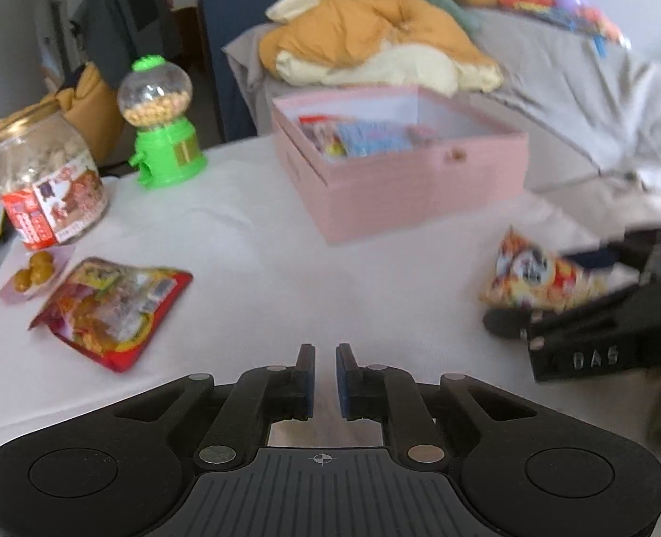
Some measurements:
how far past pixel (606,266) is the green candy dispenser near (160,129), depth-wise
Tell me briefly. 15 centimetres farther.
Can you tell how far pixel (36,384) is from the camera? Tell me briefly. Looks like 17 centimetres.
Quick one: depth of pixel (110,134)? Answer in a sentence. The depth is 126 centimetres.
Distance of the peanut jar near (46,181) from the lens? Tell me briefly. 25 centimetres, roughly.
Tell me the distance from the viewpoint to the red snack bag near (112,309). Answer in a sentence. That's 21 centimetres.
